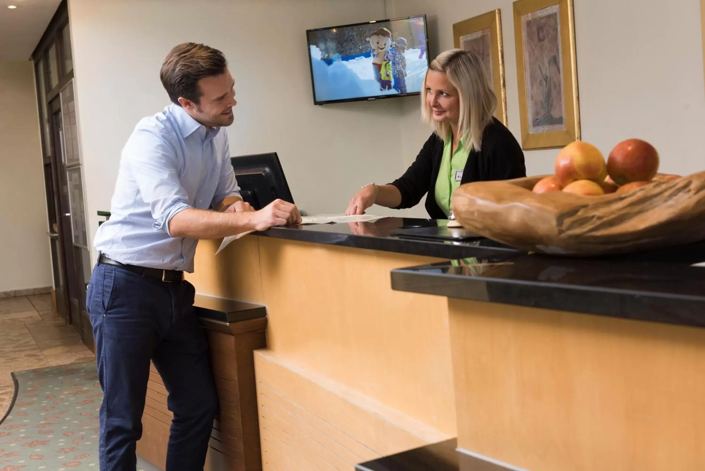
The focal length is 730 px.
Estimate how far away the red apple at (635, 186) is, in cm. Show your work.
Edge pixels: (616, 191), (650, 182)
Physical size ≈ 5.5 cm
Size in the image = sqrt((650 - 616)^2 + (191 - 182)^2) = 35 px
Distance from the camera = focal length * physical size / size in the image = 730 * 5.5 / 35 = 114.7 cm
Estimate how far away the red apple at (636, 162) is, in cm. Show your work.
Edge pixels: (607, 162), (659, 162)
Physical size ≈ 8.5 cm
Size in the image = 659 - 607 = 52 px
Distance from the camera = focal length * physical size / size in the image = 730 * 8.5 / 52 = 119.3 cm
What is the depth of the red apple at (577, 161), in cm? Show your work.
Edge pixels: (554, 165), (606, 165)
Physical size ≈ 8.4 cm
Size in the image = 606 - 554 = 52 px
Distance from the camera = focal length * physical size / size in the image = 730 * 8.4 / 52 = 117.9 cm
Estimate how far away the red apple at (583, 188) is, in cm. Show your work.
Edge pixels: (561, 190), (604, 192)
Physical size ≈ 6.6 cm
Size in the image = sqrt((604 - 561)^2 + (192 - 190)^2) = 43 px
Distance from the camera = focal length * physical size / size in the image = 730 * 6.6 / 43 = 112.0 cm
